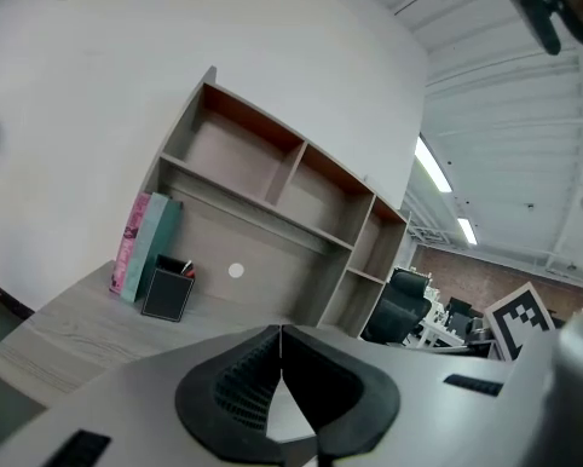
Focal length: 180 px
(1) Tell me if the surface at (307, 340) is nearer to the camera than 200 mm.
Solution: yes
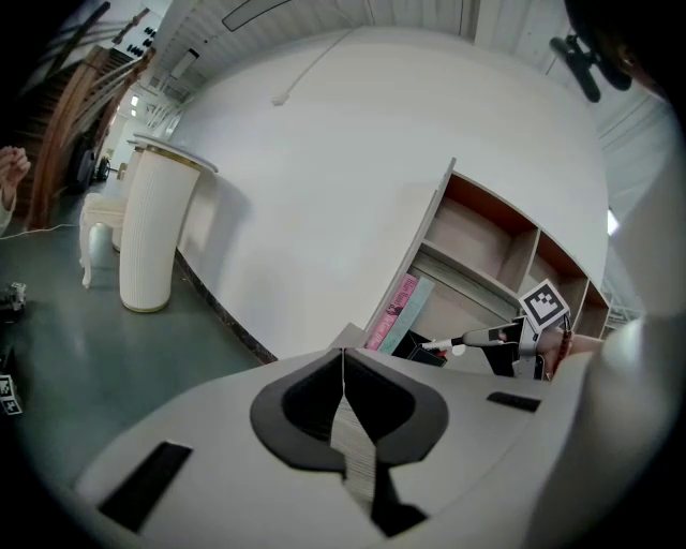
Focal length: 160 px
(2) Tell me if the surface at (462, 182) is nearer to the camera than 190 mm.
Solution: no
